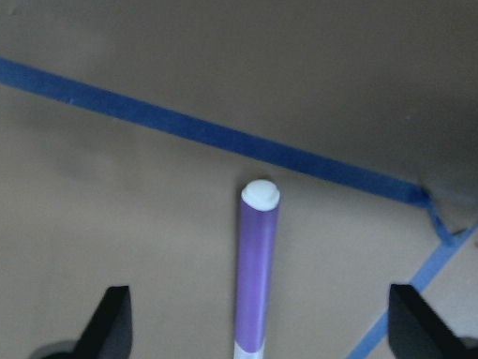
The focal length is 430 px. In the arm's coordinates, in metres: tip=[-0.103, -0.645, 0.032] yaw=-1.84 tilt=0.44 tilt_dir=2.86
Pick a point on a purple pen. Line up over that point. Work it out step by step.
Purple pen: at (260, 203)
Going straight down, the gripper lands at: (257, 238)
Offset right in the picture ≈ 0.000 m
Offset up in the picture ≈ 0.020 m
Picture right, in the arm's axes = (cos(yaw), sin(yaw)) = (cos(-1.84), sin(-1.84)) = (-0.266, -0.964)
Picture up, in the arm's axes = (-sin(yaw), cos(yaw)) = (0.964, -0.266)
Move = offset right × picture right + offset up × picture up = 0.000 × (-0.266, -0.964) + 0.020 × (0.964, -0.266) = (0.019, -0.005) m
New position = tip + move = (-0.103, -0.645) + (0.019, -0.005) = (-0.084, -0.650) m
Length of the move = √(0.019² + (-0.005)²) = 0.01965 m
Lined up before the move (within 0.02 m)? 0.01965 < 0.02, so yes
